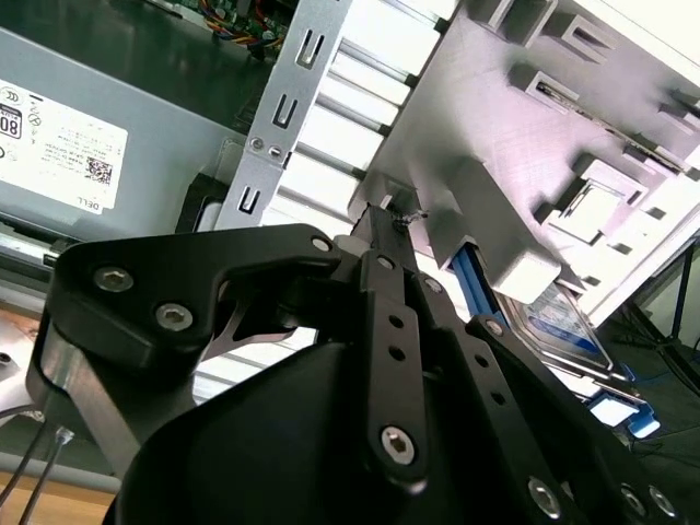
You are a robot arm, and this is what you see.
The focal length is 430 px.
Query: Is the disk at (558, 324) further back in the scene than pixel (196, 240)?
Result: yes
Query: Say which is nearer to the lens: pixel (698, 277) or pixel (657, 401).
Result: pixel (698, 277)
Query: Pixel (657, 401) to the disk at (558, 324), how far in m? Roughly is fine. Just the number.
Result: 1.84
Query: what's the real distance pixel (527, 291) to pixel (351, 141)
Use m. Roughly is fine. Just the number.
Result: 0.17
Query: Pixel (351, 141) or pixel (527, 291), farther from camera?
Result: pixel (351, 141)
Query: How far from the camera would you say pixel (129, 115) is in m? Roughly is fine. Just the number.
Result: 0.16
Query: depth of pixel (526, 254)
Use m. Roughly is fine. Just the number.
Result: 0.22
